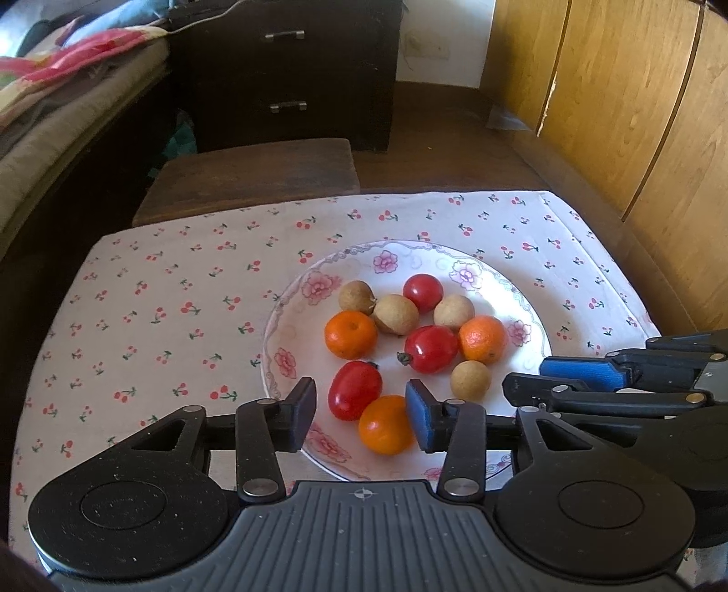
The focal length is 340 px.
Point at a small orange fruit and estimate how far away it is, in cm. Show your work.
Pixel: (483, 336)
Endpoints: (477, 361), (487, 315)
Size in pixels = sqrt((487 - 477)^2 + (361 - 315)^2) = 47 px
Physical size ≈ 2.9 cm
Distance from the camera = focal length * physical size / size in pixels = 340 * 2.9 / 47 = 21.0 cm
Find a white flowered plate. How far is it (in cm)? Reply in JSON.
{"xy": [294, 348], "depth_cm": 21.2}
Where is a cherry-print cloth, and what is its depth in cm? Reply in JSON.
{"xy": [163, 315], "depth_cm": 24.5}
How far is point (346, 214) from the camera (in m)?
0.323
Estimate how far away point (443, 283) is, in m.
0.254
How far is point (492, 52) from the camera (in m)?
0.916
